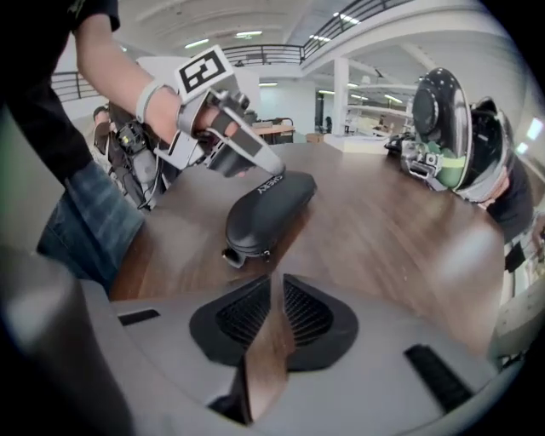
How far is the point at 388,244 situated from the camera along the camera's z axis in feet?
0.475

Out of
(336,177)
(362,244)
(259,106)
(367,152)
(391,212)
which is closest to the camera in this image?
(362,244)

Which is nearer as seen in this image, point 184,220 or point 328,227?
point 328,227

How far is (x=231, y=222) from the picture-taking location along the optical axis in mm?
135

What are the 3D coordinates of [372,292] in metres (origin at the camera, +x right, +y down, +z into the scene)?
(0.108, 0.088, 0.107)

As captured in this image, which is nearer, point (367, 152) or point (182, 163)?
point (182, 163)

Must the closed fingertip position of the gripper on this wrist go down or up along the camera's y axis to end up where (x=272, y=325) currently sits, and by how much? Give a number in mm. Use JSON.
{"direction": "down", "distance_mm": 52}

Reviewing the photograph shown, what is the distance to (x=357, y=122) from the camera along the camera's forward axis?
2.315 meters

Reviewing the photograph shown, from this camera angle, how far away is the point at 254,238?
0.125 m

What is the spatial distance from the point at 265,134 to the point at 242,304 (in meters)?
1.430

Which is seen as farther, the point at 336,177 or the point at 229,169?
the point at 336,177

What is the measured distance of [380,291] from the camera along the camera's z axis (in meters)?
0.104

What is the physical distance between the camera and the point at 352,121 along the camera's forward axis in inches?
96.32

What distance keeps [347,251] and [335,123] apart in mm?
3807

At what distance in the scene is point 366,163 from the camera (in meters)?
0.360

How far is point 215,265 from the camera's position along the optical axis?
14.5 centimetres

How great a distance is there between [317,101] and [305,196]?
6.203m

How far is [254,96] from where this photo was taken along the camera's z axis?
2663mm

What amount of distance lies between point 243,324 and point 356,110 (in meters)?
3.896

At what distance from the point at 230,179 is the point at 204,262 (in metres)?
0.226

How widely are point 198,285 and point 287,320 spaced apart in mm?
105

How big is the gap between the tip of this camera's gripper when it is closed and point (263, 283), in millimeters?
16

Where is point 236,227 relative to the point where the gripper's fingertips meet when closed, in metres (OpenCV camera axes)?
(-0.032, -0.037, 0.023)

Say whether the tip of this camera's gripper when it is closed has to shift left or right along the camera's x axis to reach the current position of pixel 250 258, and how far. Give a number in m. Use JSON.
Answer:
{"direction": "left", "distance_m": 0.022}

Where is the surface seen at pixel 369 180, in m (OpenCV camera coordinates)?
(0.242, -0.082, 0.279)

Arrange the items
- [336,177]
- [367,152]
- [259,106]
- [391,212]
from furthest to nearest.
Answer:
[259,106] > [367,152] > [336,177] > [391,212]

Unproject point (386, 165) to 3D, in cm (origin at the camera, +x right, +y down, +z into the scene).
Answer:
(39.7, -16.5, 35.5)
